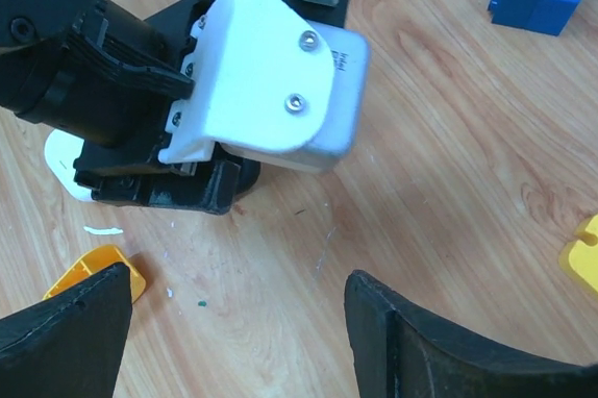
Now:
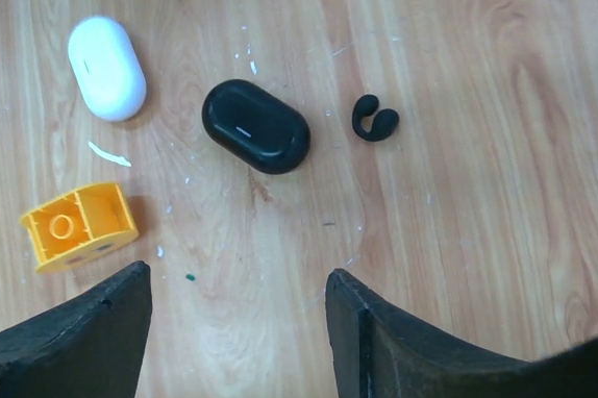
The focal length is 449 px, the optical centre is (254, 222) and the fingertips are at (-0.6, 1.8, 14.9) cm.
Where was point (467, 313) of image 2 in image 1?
[443, 236]
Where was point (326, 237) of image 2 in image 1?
[301, 222]
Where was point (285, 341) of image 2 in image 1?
[302, 326]
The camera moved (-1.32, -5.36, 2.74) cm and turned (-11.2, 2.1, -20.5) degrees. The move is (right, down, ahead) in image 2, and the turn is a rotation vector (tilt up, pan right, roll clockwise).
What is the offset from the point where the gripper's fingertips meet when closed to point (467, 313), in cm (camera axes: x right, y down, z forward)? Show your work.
In image 1: (443, 236)
Lens distortion: small
Corrected for the turn = (443, 236) rotated by (11.2, -2.1, 20.5) degrees = (423, 212)
Shift in y = 212 − 313 = -101 px
Pixels from centre = 212 − 222 = -10 px
Depth = (focal length × move down − pixels from centre × move ahead) / shift = (449 × (-5.36) − (-10) × 2.74) / (-101) = (-2406.64 − (-27.4)) / (-101) = -2379.24 / (-101) = 23.6 cm
Right of the camera = (x − centre x) × depth / focal length = (467 − 254) × 23.6 / 449 = 11.2 cm
Down from the camera = (y − centre y) × depth / focal length = (313 − 222) × 23.6 / 449 = 4.8 cm
From the fingertips = (right, down, depth) − fingertips = (11.2, 4.8, 23.6) − (-0.6, 1.8, 14.9) = (11.8, 3.0, 8.7) cm
Between the fingers? no
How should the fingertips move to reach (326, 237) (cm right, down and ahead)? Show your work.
In image 1: (301, 222)
Lens distortion: small
Corrected for the turn = (301, 222) rotated by (11.2, -2.1, 20.5) degrees = (298, 149)
Shift in y = 149 − 237 = -88 px
Pixels from centre = 149 − 222 = -73 px
Depth = (focal length × move down − pixels from centre × move ahead) / shift = (449 × (-5.36) − (-73) × 2.74) / (-88) = (-2406.64 − (-200.02)) / (-88) = -2206.62 / (-88) = 25.1 cm
Right of the camera = (x − centre x) × depth / focal length = (326 − 254) × 25.1 / 449 = 4.0 cm
Down from the camera = (y − centre y) × depth / focal length = (237 − 222) × 25.1 / 449 = 0.8 cm
From the fingertips = (right, down, depth) − fingertips = (4.0, 0.8, 25.1) − (-0.6, 1.8, 14.9) = (4.6, -1.0, 10.2) cm
Between the fingers? no
